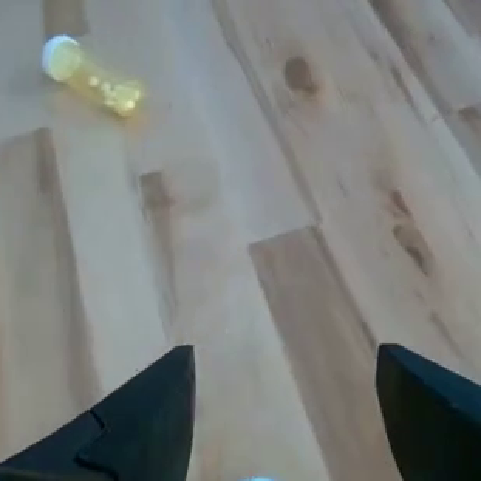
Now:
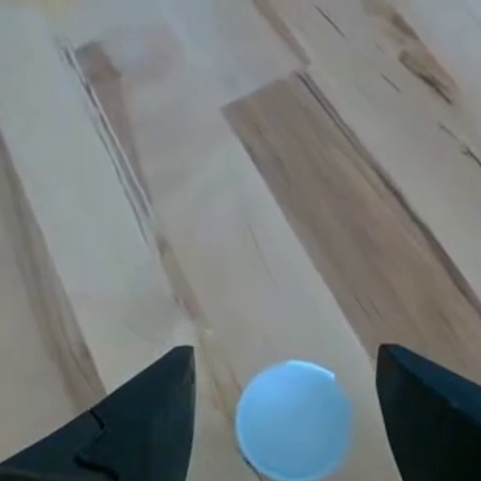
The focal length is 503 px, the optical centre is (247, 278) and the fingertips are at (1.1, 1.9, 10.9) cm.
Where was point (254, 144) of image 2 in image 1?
[268, 281]
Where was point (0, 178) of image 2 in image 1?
[62, 272]
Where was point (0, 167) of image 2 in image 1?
[64, 263]
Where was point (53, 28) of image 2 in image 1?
[129, 155]
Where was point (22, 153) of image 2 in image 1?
[84, 255]
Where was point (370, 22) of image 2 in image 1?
[375, 195]
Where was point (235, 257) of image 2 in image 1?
[237, 372]
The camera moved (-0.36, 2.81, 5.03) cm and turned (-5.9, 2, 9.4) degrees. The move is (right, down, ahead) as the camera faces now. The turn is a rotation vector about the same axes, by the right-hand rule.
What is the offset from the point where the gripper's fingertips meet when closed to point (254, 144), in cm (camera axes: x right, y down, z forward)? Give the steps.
In image 1: (268, 281)
Lens distortion: small
With the camera's turn undone = (268, 281) rotated by (5.9, -2, -9.4) degrees = (247, 227)
Disparity in y = 227 - 144 = 83 px
Pixels from centre = 227 - 278 = -51 px
Depth = (focal length · move down - pixels from centre · move ahead) / disparity = (503 · 2.81 - (-51) · 5.03) / 83 = (1413.43 - (-256.53)) / 83 = 1669.96 / 83 = 20.1 cm
Right of the camera = (x - centre x) · depth / focal length = (254 - 247) · 20.1 / 503 = 0.3 cm
Down from the camera = (y - centre y) · depth / focal length = (144 - 278) · 20.1 / 503 = -5.4 cm
Offset = (right, down, depth) - fingertips = (0.3, -5.4, 20.1) - (1.1, 1.9, 10.9) = (-0.8, -7.3, 9.2) cm
Between the fingers? no
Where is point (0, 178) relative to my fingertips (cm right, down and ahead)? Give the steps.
In image 1: (62, 272)
Lens distortion: small
With the camera's turn undone = (62, 272) rotated by (5.9, -2, -9.4) degrees = (38, 252)
Disparity in y = 252 - 178 = 74 px
Pixels from centre = 252 - 278 = -26 px
Depth = (focal length · move down - pixels from centre · move ahead) / disparity = (503 · 2.81 - (-26) · 5.03) / 74 = (1413.43 - (-130.78)) / 74 = 1544.21 / 74 = 20.9 cm
Right of the camera = (x - centre x) · depth / focal length = (0 - 247) · 20.9 / 503 = -10.3 cm
Down from the camera = (y - centre y) · depth / focal length = (178 - 278) · 20.9 / 503 = -4.2 cm
Offset = (right, down, depth) - fingertips = (-10.3, -4.2, 20.9) - (1.1, 1.9, 10.9) = (-11.4, -6.1, 10.0) cm
Between the fingers? no
